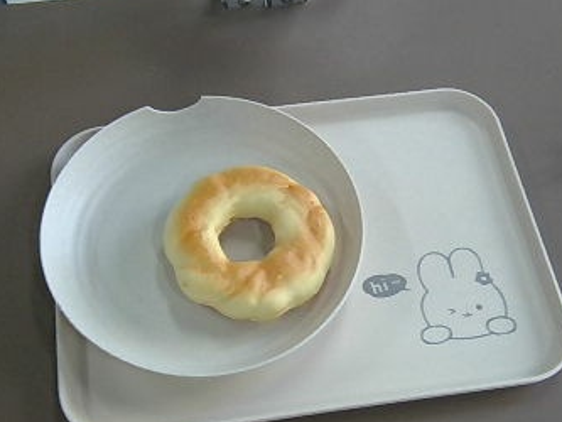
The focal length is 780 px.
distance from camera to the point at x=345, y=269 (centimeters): 48
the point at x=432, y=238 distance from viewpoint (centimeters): 50
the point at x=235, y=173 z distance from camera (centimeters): 48
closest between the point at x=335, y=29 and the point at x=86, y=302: point at x=86, y=302
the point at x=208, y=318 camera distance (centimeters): 46
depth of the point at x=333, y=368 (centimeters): 45
